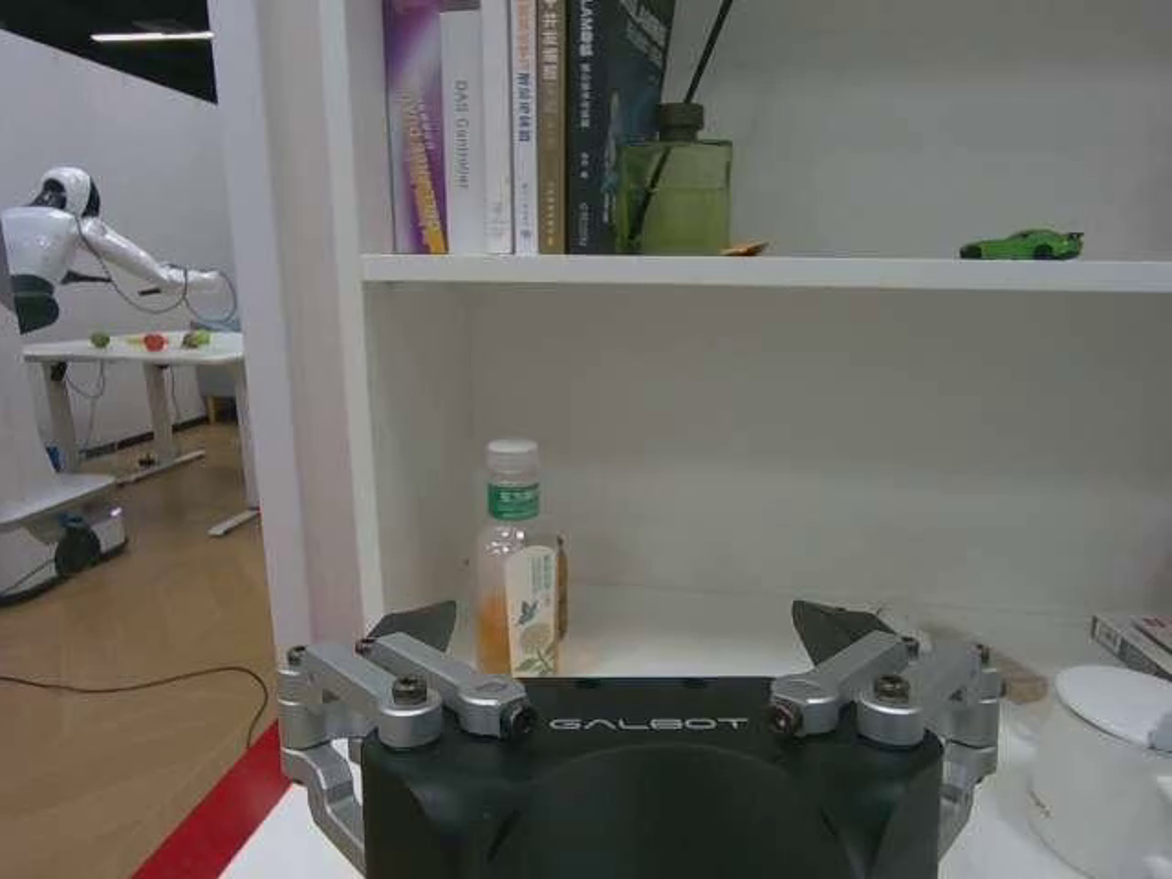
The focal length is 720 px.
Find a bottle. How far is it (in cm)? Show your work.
Location: (515, 557)
Edges: (476, 558), (554, 557)
Size in the image = sqrt((554 - 476)^2 + (558 - 557)^2) = 78 px
Actual size: about 6.2 cm
Distance = focal length * actual size / size in the image = 720 * 6.2 / 78 = 57.2 cm
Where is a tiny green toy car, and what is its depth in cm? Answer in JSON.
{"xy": [1035, 242], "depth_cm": 53.0}
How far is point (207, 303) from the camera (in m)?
3.039
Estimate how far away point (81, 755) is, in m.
1.647
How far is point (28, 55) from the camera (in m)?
3.737
